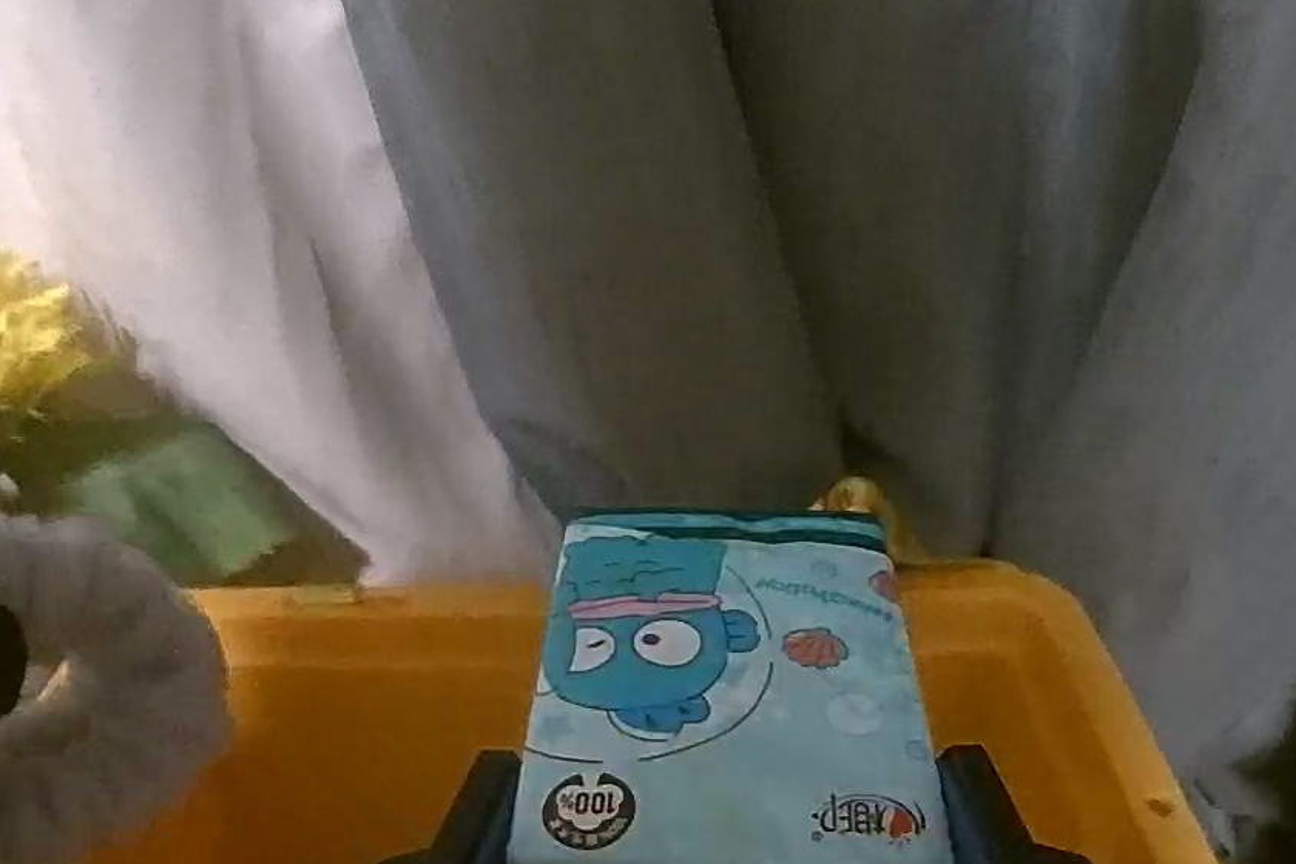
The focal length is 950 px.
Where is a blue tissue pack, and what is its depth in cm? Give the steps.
Location: (727, 789)
Endpoints: (528, 739), (930, 744)
Size in the image = √((930 − 528)² + (744 − 739)²) = 402 px
True size ≈ 4.8 cm
Distance = focal length × true size ÷ size in the image = 950 × 4.8 ÷ 402 = 11.3 cm
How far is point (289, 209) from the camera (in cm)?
28.2
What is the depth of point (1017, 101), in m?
0.230
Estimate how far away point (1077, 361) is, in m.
0.242
